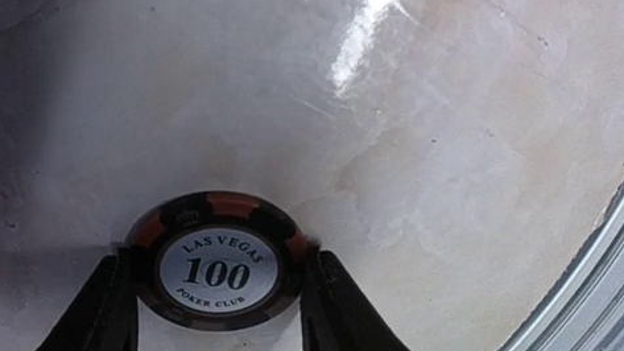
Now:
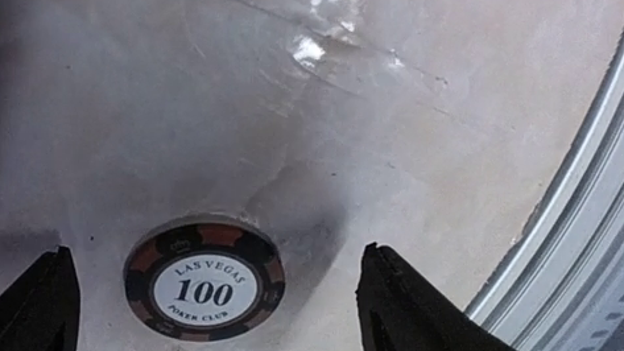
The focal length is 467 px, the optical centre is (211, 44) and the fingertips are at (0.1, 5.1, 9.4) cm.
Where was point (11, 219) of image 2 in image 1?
[70, 188]
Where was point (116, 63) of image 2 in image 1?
[208, 6]
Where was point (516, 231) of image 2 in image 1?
[598, 214]
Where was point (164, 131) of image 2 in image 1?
[257, 85]
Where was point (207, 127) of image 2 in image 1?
[306, 82]
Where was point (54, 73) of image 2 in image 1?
[136, 15]
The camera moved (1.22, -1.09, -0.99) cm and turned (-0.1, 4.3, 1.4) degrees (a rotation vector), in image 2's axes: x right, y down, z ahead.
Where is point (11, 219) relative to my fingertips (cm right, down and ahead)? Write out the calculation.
Same point in image 1: (70, 188)
Lens distortion: too large to triangulate
Depth ~ 9.9 cm
Right of the camera ~ -4.8 cm
Down from the camera ~ 4.2 cm
Offset = (right, down, depth) - fingertips = (-4.8, 4.2, 9.9) - (0.1, 5.1, 9.4) = (-4.9, -0.9, 0.5) cm
Would the fingertips close on that exact spot? maybe
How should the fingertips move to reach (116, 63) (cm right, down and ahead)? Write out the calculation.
Same point in image 1: (208, 6)
Lens distortion: small
Without the rotation = (208, 6) rotated by (0.1, -4.3, -1.4) degrees = (172, 6)
Shift in y = 6 - 63 = -57 px
Pixels from centre = 6 - 44 = -38 px
Depth = (focal length * move down - pixels from centre * move ahead) / shift = (467 * (-1.09) - (-38) * (-0.99)) / (-57) = (-509.03 - 37.62) / (-57) = -546.65 / (-57) = 9.6 cm
Right of the camera = (x - centre x) * depth / focal length = (116 - 211) * 9.6 / 467 = -2.0 cm
Down from the camera = (y - centre y) * depth / focal length = (63 - 44) * 9.6 / 467 = 0.4 cm
Offset = (right, down, depth) - fingertips = (-2.0, 0.4, 9.6) - (0.1, 5.1, 9.4) = (-2.1, -4.7, 0.2) cm
Would the fingertips close on that exact spot? no
